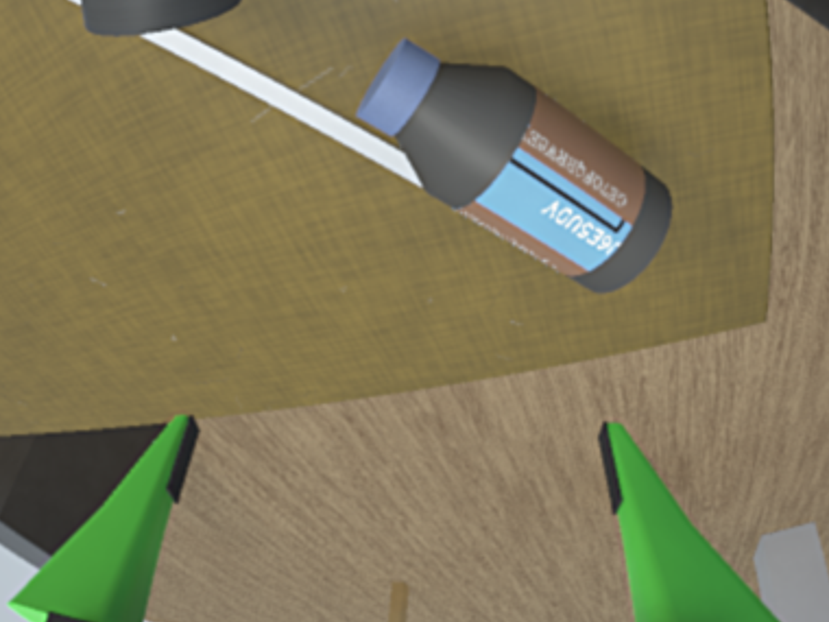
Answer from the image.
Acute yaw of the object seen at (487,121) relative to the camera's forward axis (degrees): 63 deg
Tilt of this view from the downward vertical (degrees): 46 deg
